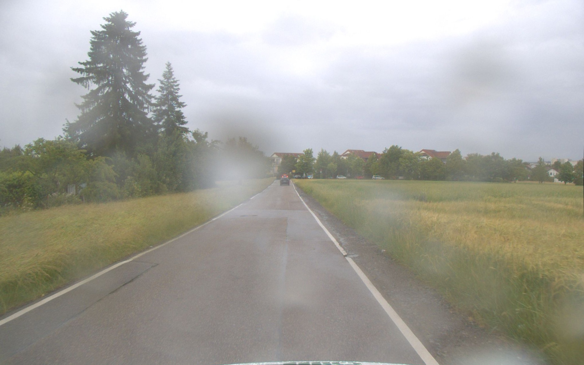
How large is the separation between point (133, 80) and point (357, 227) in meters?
43.1

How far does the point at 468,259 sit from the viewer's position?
6.40 m

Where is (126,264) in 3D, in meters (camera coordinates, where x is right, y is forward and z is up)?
(-3.17, 9.15, -1.51)

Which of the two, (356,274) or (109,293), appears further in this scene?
(356,274)

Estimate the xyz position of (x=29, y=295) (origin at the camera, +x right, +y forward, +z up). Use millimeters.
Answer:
(-3681, 6750, -1523)

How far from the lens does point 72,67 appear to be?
5161cm

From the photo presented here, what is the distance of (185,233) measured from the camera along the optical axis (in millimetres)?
15119

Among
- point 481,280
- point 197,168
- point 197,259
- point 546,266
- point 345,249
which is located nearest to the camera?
point 546,266

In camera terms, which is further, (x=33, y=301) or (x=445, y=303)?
(x=33, y=301)

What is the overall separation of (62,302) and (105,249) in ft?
7.80

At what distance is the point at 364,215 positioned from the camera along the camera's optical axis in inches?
620

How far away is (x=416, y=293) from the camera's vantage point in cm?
669

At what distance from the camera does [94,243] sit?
9027 millimetres

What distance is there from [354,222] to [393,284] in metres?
8.77

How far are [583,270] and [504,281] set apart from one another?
0.78m

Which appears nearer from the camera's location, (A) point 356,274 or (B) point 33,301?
(B) point 33,301

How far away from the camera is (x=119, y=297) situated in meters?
6.46

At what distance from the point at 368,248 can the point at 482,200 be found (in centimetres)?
1078

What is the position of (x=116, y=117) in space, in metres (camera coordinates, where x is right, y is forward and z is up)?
(-19.13, 52.06, 6.29)

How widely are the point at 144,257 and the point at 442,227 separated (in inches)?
239

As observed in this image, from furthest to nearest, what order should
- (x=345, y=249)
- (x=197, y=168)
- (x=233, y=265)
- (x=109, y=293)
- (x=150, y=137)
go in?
(x=197, y=168) → (x=150, y=137) → (x=345, y=249) → (x=233, y=265) → (x=109, y=293)

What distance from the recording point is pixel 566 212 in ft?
50.6

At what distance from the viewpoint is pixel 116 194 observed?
3770 centimetres
